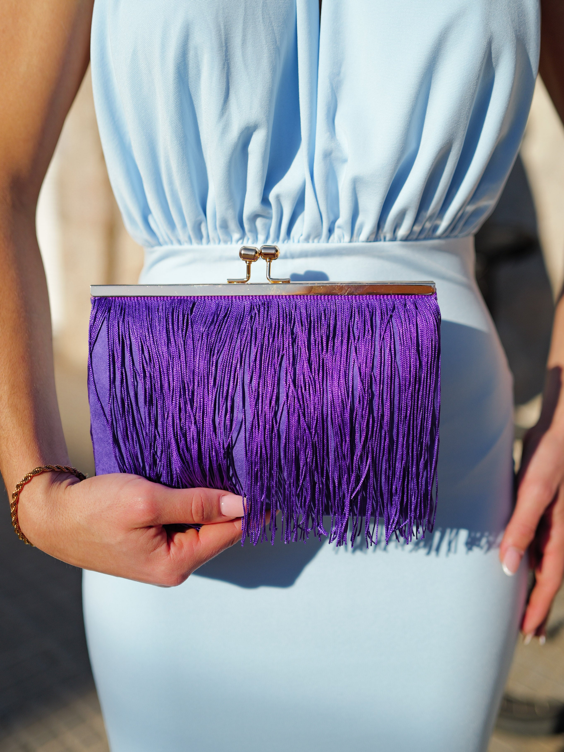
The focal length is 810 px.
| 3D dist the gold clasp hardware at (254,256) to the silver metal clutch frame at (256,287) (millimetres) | 23 |
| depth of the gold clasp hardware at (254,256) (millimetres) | 472 |
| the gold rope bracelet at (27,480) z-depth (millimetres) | 472 |
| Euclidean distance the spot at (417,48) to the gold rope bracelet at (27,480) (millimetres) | 339 |
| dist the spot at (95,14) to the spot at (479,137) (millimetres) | 248 |
